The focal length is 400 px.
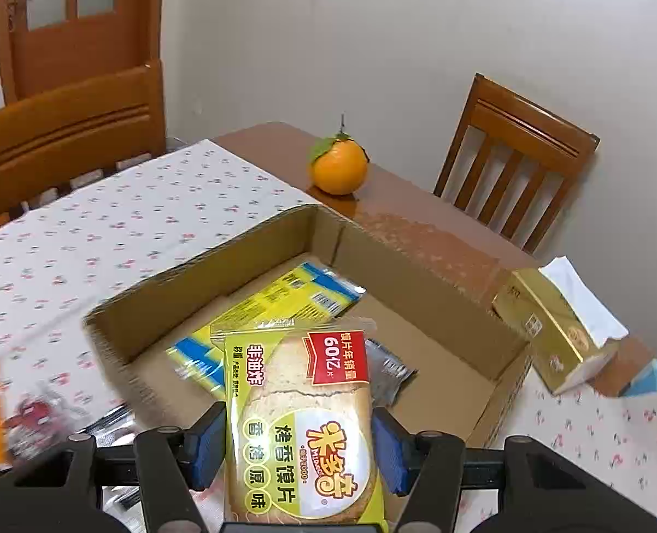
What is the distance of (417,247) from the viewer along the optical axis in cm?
51.0

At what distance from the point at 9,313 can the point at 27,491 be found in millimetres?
364

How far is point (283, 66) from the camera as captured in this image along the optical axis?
144.4 cm

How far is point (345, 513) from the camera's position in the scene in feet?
0.361

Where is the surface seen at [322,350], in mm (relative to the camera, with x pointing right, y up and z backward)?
(-2, -30, -142)

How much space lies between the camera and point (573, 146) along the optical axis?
0.910 metres

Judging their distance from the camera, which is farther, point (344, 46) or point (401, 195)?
point (344, 46)

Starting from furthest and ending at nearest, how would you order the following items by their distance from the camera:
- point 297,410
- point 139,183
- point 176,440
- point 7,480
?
point 139,183, point 297,410, point 176,440, point 7,480

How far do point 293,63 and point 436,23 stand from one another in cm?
58.4

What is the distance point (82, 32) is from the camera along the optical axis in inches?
54.88

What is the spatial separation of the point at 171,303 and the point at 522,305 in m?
0.347

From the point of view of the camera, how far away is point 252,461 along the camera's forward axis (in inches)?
4.63

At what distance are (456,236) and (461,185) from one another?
70.5 centimetres

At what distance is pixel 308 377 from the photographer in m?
0.136

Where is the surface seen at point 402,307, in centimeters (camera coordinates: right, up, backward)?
(7.1, -3.9, -38.7)

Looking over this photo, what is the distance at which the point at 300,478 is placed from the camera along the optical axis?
0.378 ft

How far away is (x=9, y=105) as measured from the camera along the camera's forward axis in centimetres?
40.8

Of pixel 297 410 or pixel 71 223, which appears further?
pixel 71 223

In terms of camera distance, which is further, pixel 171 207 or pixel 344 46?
pixel 344 46

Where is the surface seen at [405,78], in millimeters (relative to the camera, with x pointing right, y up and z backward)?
(249, 605, -1191)

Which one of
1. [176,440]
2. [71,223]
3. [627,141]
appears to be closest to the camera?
[176,440]

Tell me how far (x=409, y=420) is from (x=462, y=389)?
0.216 ft

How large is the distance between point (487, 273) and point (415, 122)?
882mm
